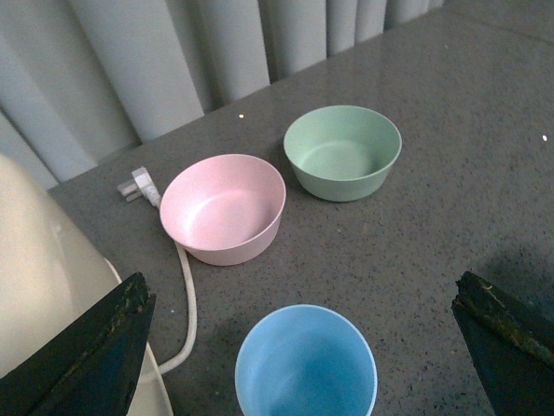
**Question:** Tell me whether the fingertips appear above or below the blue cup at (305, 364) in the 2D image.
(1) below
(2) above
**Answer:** 2

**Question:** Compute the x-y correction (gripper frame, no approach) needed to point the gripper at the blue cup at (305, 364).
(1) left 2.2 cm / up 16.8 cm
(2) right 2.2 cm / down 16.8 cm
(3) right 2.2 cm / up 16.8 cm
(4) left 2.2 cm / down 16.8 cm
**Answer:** 2

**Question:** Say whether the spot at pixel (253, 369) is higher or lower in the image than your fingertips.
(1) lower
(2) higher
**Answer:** 1

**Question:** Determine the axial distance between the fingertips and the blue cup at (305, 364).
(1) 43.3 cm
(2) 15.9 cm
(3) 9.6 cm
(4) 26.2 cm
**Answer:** 3

